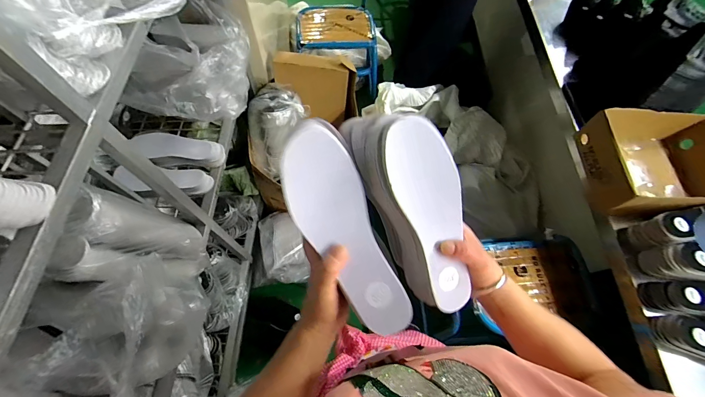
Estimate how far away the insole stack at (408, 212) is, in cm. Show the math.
Edges: (375, 115), (460, 310)
Physical size ≈ 25.6 cm
Size in pixels = √((460 − 375)² + (310 − 115)²) = 213 px
Focal length ≈ 310 px
Distance from the camera = focal length × physical size / size in pixels = 310 × 25.6 / 213 = 37.3 cm
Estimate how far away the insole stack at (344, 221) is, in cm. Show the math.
Edges: (298, 124), (382, 335)
Physical size ≈ 23.2 cm
Size in pixels = √((382 − 298)² + (335 − 124)²) = 227 px
Distance from the camera = focal length × physical size / size in pixels = 310 × 23.2 / 227 = 31.7 cm
